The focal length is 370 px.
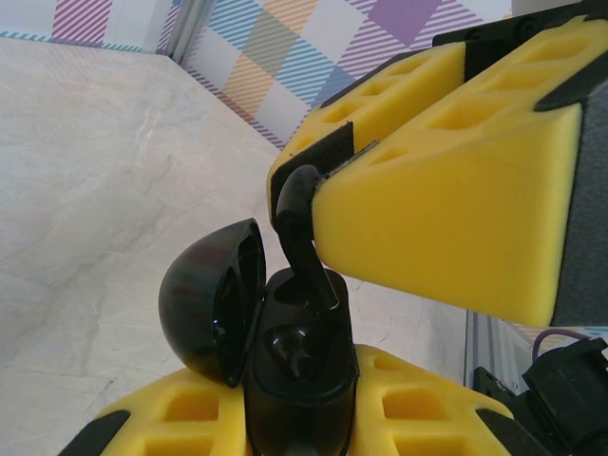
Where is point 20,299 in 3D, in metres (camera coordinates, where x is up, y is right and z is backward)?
(-0.048, -0.188, -0.249)

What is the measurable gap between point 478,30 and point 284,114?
646 mm

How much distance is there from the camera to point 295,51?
26.87 inches

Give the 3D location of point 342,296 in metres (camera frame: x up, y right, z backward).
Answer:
(-0.016, 0.010, -0.088)

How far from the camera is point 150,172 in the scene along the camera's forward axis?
1.389 feet

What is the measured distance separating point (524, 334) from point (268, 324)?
2.413 ft

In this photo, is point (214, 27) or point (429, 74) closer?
point (429, 74)

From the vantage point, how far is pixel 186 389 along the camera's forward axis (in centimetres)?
6.7

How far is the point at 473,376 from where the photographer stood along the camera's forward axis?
1.574 feet

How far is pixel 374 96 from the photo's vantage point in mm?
88

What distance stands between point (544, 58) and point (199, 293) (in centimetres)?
7.6

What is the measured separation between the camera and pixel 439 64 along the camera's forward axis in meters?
0.089

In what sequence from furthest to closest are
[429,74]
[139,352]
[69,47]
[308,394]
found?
[69,47]
[139,352]
[429,74]
[308,394]

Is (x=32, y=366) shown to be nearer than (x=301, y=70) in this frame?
Yes

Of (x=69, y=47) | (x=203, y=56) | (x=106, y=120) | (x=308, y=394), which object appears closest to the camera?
(x=308, y=394)

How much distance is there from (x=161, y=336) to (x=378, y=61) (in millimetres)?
560

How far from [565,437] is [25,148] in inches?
22.01

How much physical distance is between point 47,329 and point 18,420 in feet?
0.190

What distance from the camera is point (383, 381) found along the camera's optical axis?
6.8 centimetres

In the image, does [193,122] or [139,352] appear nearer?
[139,352]

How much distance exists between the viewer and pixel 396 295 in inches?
20.58

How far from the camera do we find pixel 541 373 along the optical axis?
35.4 cm

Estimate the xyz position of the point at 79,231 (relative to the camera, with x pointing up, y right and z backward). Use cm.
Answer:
(-0.2, -18.6, -31.4)
